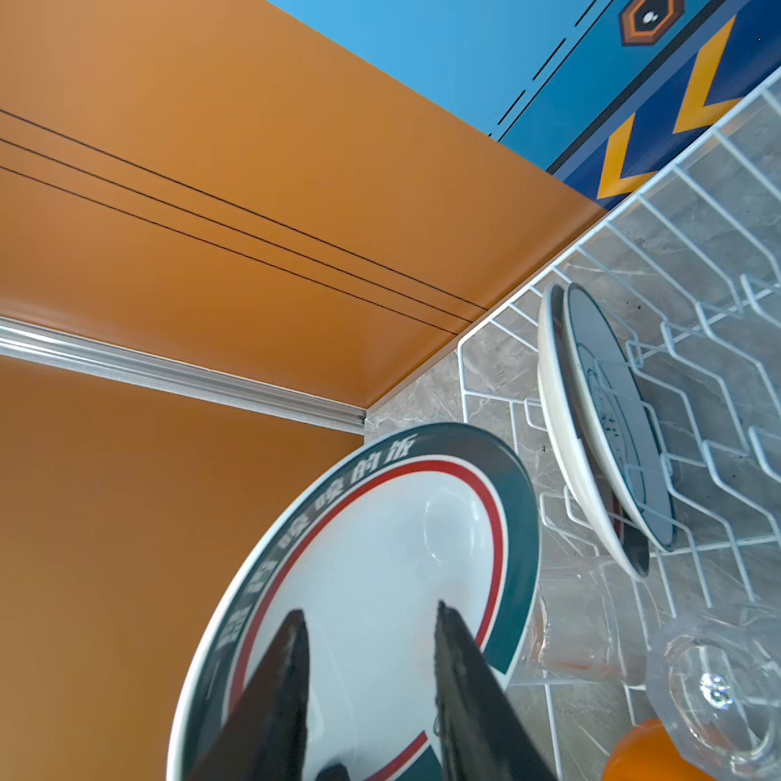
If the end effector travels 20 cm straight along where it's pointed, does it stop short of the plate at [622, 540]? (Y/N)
N
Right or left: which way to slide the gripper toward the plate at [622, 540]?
Right
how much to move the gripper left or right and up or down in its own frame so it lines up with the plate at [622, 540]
Right: 14.5 cm, down: 10.0 cm
